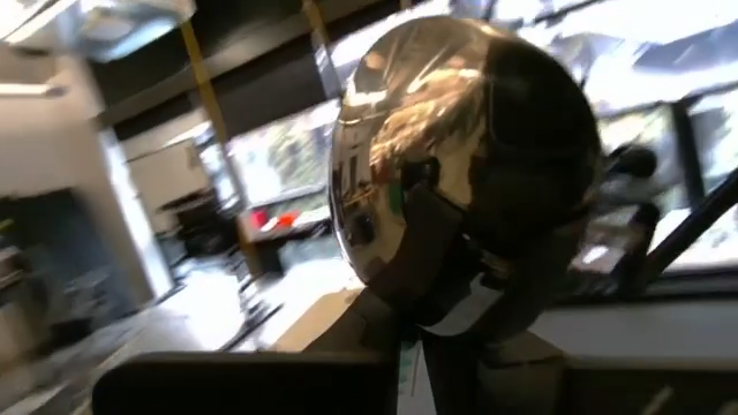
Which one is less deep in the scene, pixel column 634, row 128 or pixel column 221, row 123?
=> pixel column 634, row 128
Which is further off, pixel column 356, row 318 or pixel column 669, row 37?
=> pixel column 669, row 37
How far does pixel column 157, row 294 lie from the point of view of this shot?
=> 411 cm
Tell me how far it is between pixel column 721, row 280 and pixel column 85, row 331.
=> 429 cm
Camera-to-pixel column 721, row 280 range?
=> 49 cm
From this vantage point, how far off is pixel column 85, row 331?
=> 333 cm
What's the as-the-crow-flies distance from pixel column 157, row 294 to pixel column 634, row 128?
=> 478 cm
